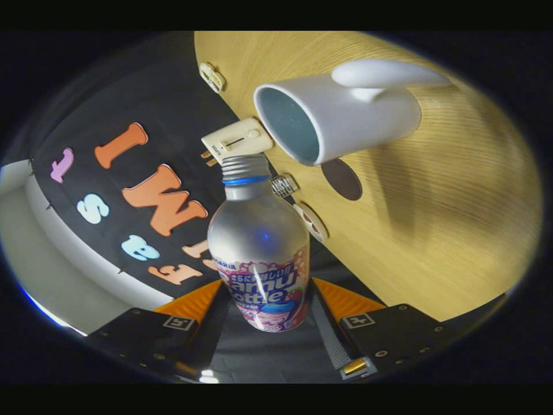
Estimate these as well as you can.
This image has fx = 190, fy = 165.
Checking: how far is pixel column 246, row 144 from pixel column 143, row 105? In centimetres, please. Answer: 61.3 cm
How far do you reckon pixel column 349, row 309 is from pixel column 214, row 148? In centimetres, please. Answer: 47.1 cm
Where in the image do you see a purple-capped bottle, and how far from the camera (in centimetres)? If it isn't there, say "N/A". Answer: N/A
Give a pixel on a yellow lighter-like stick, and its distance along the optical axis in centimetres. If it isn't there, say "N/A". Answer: N/A
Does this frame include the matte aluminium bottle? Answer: Yes
